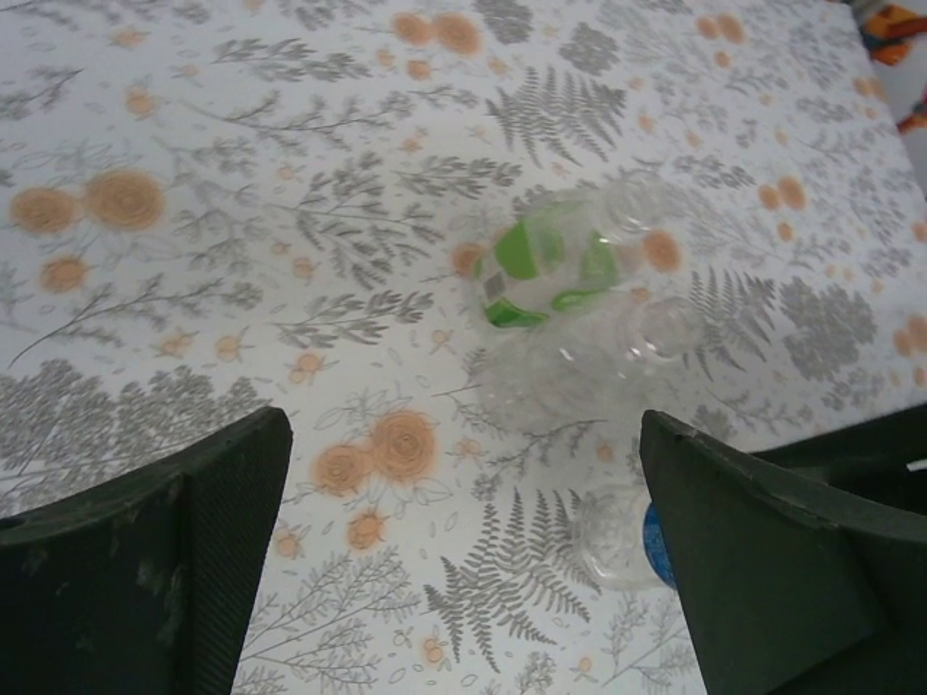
fingertip-to-bottle at pixel (x=619, y=549) distance - 303 millimetres
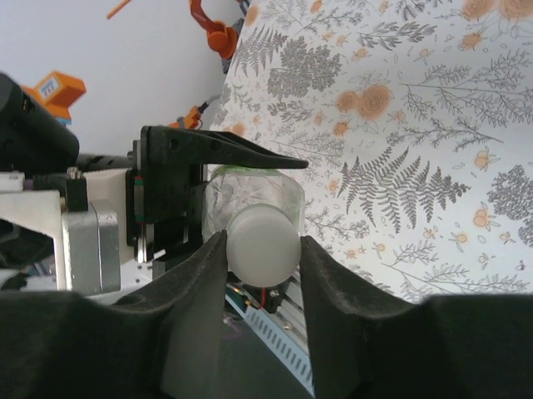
fingertip-to-whitish bottle cap at pixel (x=263, y=238) distance - 6 millimetres
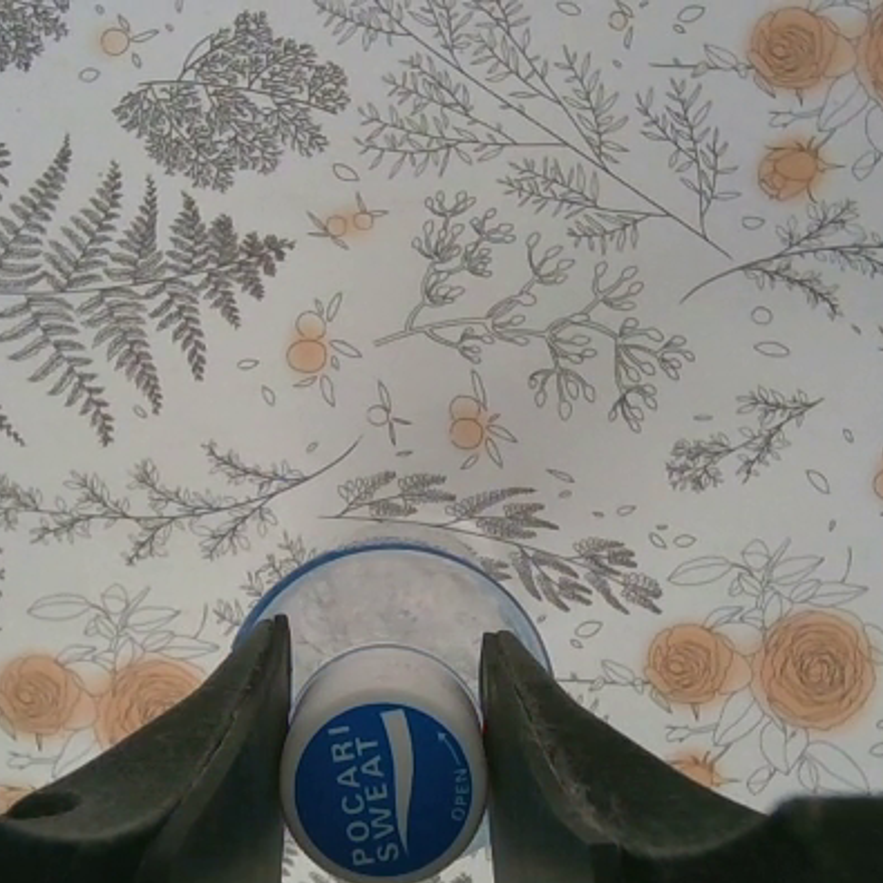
fingertip-to-white bottle cap at pixel (x=385, y=770) distance - 31 millimetres
